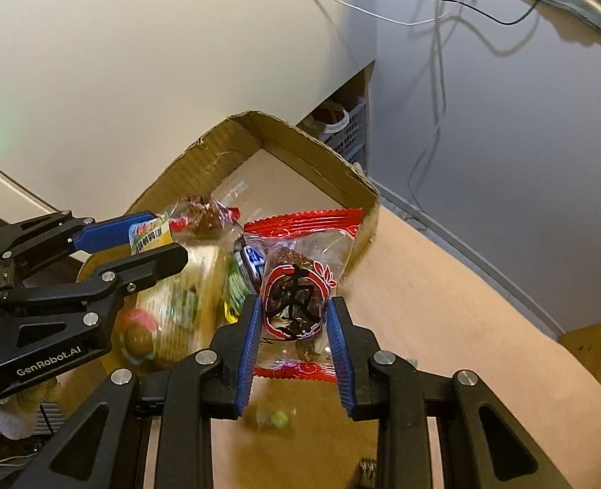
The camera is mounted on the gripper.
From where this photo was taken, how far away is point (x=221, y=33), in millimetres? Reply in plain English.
The depth of point (x=221, y=33) is 254mm.
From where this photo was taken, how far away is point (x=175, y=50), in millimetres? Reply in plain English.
The depth of point (x=175, y=50) is 230mm.
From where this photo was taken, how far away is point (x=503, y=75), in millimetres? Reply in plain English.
The depth of point (x=503, y=75) is 321mm.
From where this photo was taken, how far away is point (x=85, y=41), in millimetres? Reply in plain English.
The depth of point (x=85, y=41) is 148mm.
